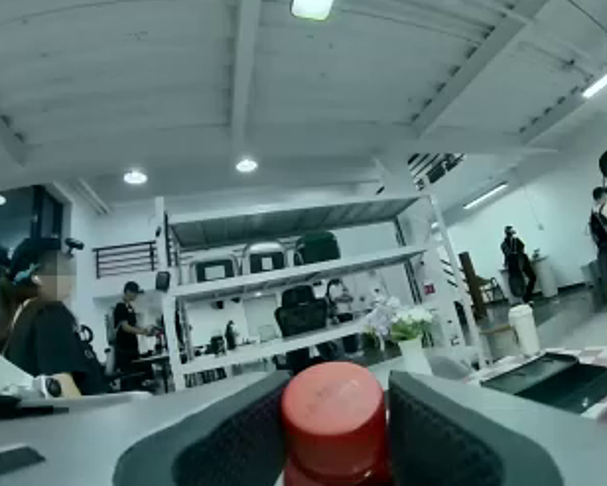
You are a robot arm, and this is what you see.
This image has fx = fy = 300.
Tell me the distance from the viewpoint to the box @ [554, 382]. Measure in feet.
Approximately 1.9 ft.
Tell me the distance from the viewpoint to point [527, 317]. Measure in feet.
Approximately 3.0 ft.
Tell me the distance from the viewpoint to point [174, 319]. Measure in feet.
Approximately 5.2 ft.
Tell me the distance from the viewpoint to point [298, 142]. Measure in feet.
Approximately 9.2 ft.
